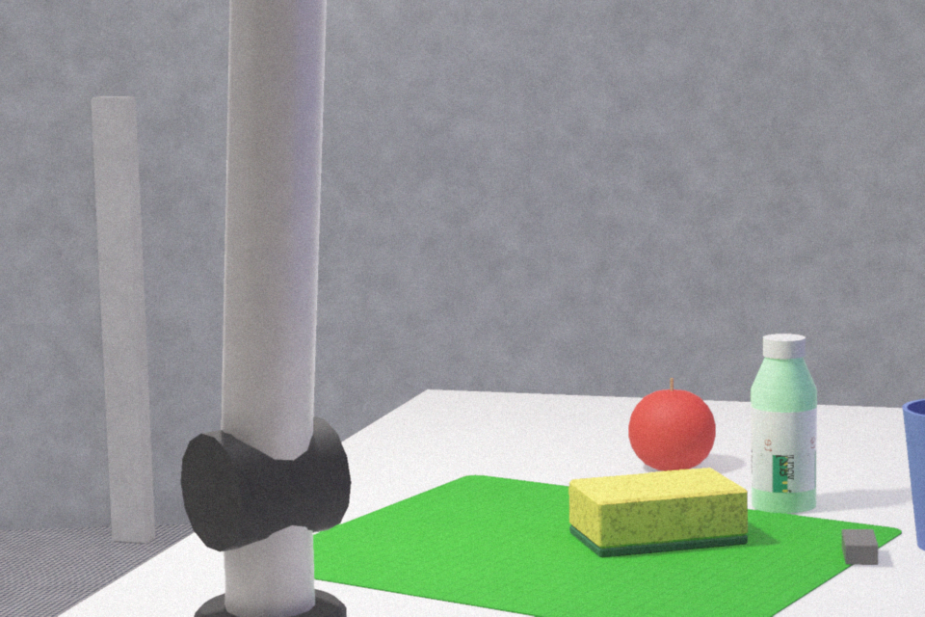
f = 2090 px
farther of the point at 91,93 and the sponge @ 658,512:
the point at 91,93
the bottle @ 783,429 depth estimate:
1.49 m
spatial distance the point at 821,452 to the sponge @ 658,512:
0.34 m
